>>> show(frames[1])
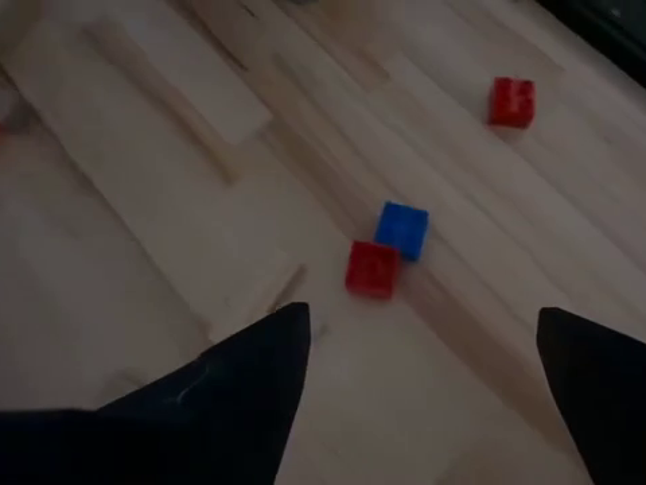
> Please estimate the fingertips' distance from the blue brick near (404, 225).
My estimate: 19.0 cm.
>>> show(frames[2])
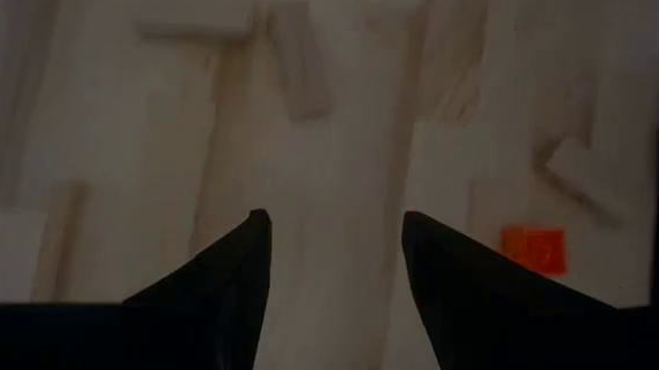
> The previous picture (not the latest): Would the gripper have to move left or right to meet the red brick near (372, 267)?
Left, that's it.
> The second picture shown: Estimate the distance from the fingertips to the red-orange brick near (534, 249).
My estimate: 19.8 cm.
